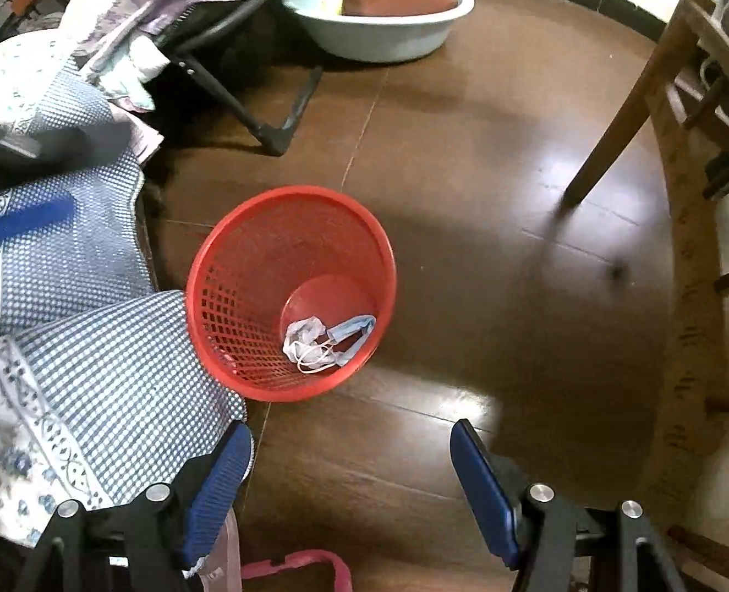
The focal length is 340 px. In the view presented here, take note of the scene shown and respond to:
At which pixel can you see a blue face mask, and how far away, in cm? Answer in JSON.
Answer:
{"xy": [354, 333], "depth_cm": 43.2}

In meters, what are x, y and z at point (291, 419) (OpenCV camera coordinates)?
(-0.102, 0.170, 0.440)

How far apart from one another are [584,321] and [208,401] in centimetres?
49.6

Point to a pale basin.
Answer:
(383,29)

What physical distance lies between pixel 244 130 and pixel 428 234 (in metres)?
0.432

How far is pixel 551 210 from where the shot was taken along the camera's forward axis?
475mm

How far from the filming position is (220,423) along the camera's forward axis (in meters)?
0.289

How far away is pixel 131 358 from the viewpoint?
0.218 m

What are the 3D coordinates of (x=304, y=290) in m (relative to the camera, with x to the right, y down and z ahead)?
(-0.086, -0.009, 0.481)

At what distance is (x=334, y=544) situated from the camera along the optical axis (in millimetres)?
381

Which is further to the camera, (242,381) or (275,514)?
(275,514)

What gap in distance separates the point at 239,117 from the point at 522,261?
0.484 metres

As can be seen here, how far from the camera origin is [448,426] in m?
0.412

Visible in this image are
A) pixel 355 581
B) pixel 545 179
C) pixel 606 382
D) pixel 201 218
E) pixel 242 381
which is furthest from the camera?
pixel 201 218

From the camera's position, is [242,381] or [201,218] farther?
[201,218]

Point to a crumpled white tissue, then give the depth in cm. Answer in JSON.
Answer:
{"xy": [303, 333], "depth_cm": 44.5}

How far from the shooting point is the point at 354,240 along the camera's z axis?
14.03 inches

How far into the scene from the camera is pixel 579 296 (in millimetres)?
434

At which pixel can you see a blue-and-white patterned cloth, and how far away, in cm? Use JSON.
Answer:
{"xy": [75, 381], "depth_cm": 16.0}

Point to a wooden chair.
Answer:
(691, 239)

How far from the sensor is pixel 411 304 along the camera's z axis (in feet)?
1.517

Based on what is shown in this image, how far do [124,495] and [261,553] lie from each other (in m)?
0.341
